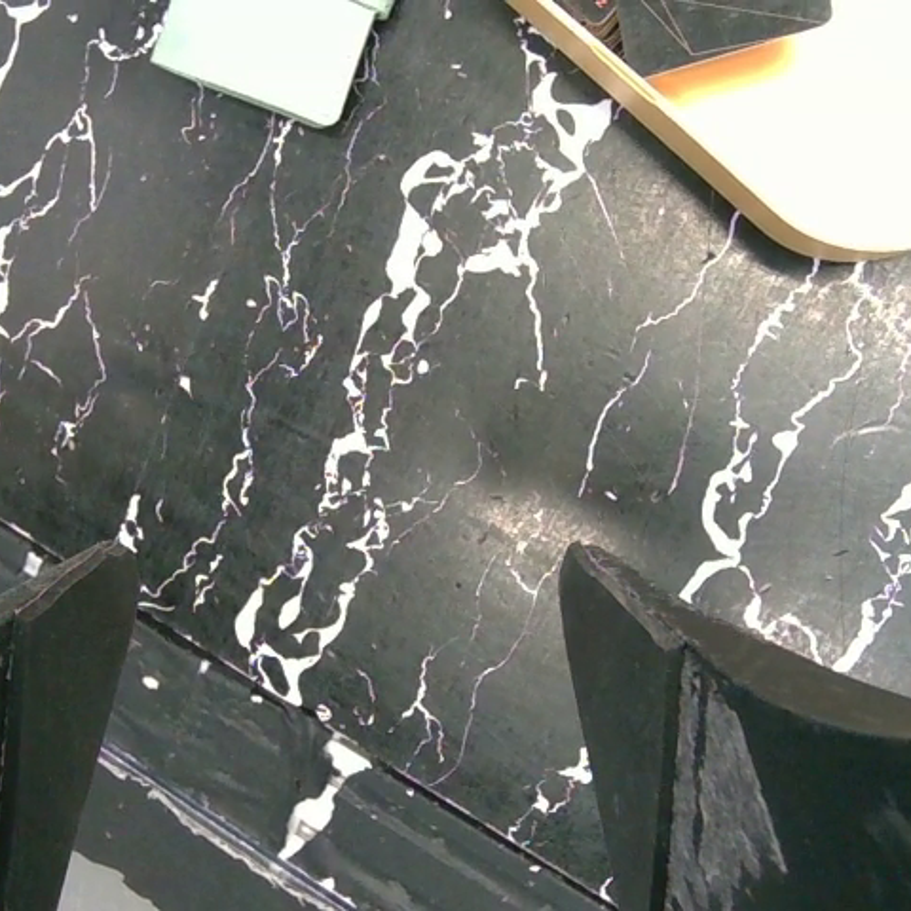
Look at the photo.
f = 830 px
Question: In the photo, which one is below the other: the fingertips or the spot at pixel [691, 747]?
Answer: The spot at pixel [691, 747].

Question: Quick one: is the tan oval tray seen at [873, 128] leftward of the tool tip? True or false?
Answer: False.

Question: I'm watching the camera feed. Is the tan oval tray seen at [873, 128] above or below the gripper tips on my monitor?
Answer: Above.

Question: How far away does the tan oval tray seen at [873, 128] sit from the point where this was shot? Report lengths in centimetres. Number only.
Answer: 24

